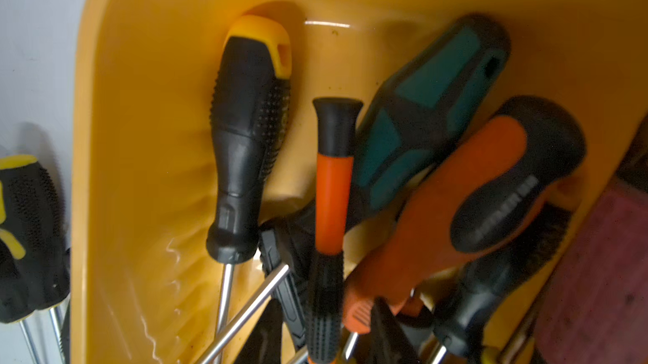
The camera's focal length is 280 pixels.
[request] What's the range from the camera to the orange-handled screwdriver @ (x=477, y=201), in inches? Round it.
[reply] 3
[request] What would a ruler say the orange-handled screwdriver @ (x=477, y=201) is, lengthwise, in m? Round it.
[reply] 0.10
